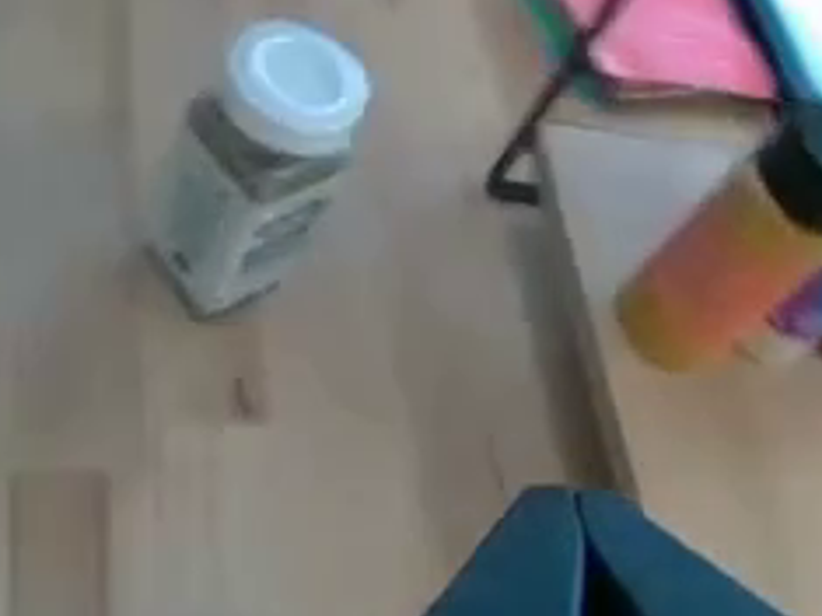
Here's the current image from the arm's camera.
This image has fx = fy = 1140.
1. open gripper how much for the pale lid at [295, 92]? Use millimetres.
42 mm
